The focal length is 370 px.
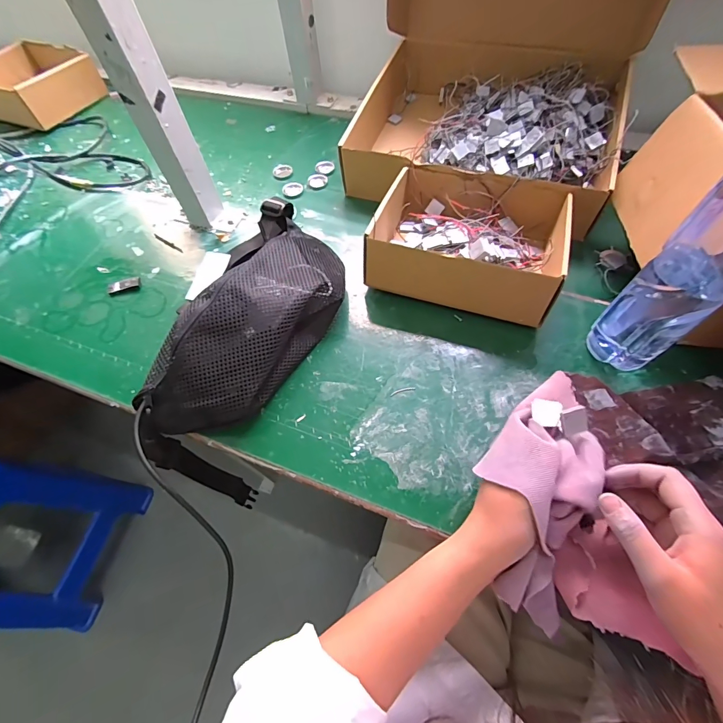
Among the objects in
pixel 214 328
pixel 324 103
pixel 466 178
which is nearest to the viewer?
pixel 214 328

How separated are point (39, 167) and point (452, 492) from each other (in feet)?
2.77

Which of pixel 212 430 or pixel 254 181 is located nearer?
pixel 212 430

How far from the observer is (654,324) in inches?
13.14

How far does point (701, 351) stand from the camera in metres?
0.39

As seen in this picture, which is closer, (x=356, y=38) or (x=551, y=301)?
(x=551, y=301)

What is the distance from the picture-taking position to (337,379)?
0.40m

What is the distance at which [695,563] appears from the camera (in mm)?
222

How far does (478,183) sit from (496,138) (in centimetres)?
11.2

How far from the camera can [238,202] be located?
0.58 m

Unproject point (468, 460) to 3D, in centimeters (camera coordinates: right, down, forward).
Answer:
(10.1, 9.3, 35.0)

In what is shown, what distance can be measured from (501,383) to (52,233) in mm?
676

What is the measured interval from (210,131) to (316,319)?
0.54 meters

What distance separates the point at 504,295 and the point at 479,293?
0.03 m

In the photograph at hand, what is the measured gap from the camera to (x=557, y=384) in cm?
36.7

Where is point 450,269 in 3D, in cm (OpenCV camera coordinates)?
(9.3, -9.6, 38.8)

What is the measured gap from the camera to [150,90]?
0.39 meters

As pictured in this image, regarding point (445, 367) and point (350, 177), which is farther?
point (350, 177)

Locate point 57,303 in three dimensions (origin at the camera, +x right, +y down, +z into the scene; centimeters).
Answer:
(-39.5, -7.5, 48.5)

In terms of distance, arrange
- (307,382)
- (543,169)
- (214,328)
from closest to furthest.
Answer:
(214,328) → (307,382) → (543,169)

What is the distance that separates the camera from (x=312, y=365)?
1.346 ft

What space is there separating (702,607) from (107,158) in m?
0.95

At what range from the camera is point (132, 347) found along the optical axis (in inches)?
17.21
